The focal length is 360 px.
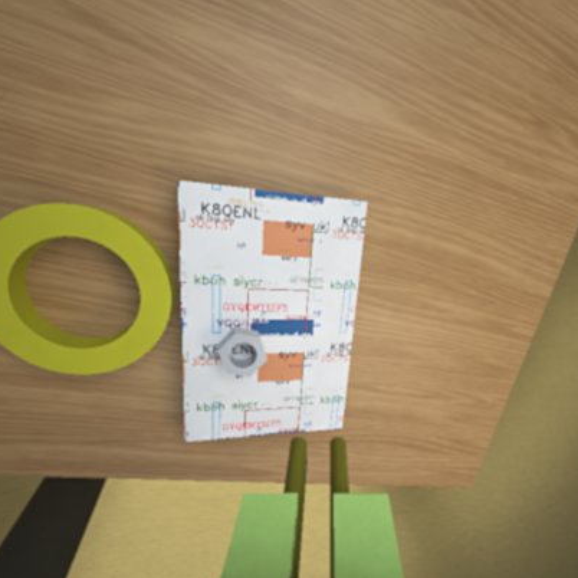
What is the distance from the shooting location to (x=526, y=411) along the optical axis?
60.43 inches

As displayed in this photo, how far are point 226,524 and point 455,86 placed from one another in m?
1.553

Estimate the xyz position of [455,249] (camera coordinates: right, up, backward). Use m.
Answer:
(0.158, 0.035, -0.329)

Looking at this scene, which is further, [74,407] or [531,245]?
[531,245]

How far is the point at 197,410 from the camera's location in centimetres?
28.8

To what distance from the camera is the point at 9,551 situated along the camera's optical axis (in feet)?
1.441

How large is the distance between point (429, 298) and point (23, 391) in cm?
34.4

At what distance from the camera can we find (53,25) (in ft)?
0.827

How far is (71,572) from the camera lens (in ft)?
4.114

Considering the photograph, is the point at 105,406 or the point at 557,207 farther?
the point at 557,207

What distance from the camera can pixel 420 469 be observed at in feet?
1.219

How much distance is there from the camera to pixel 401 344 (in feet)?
1.106

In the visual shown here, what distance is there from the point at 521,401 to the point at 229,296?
175.9cm

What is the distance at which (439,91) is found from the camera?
301 mm

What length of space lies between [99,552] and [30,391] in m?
1.399

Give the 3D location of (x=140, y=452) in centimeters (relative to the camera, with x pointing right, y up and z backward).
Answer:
(-12.6, -14.3, -30.8)
